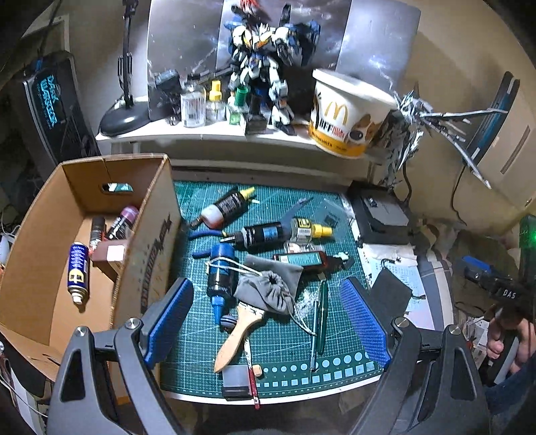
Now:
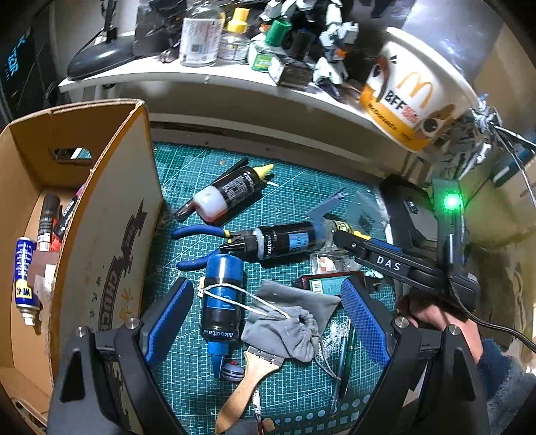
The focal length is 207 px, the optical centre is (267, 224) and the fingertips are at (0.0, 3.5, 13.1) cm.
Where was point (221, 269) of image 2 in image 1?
[219, 251]
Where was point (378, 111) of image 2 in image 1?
[317, 136]
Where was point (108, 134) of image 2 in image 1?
[147, 176]
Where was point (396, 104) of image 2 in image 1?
[327, 128]
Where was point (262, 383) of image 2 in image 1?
[251, 334]
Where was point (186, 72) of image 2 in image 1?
[187, 133]
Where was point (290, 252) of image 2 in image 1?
[266, 241]
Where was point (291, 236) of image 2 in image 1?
[265, 230]
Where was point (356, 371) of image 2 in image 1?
[332, 332]
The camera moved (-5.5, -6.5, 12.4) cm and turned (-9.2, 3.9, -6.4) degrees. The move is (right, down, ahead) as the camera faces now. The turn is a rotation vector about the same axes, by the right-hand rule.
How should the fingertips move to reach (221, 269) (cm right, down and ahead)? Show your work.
In image 1: (219, 251)
Lens distortion: small
Without the rotation = (219, 251) rotated by (9.2, -3.9, 6.4) degrees = (203, 211)
Shift in y = 211 − 269 = -58 px
Pixels from centre = 211 − 224 = -13 px
Depth = (focal length × move down − pixels from centre × move ahead) ÷ shift = (207 × (-6.5) − (-13) × 12.4) ÷ (-58) = (-1345.5 − (-161.2)) ÷ (-58) = -1184.3 ÷ (-58) = 20.4 cm
Right of the camera ≈ -4.7 cm
Down from the camera ≈ 4.6 cm
Offset = (right, down, depth) − fingertips = (-4.7, 4.6, 20.4) − (0.0, 3.5, 13.1) = (-4.7, 1.1, 7.3) cm
Would closing now pinch that exact spot? no
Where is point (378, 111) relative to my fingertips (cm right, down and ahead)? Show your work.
In image 1: (317, 136)
Lens distortion: too large to triangulate
Depth ≈ 22.2 cm
Right of the camera ≈ 15.1 cm
Down from the camera ≈ -15.4 cm
Offset = (right, down, depth) − fingertips = (15.1, -15.4, 22.2) − (0.0, 3.5, 13.1) = (15.1, -18.9, 9.1) cm
Would closing now pinch that exact spot? no
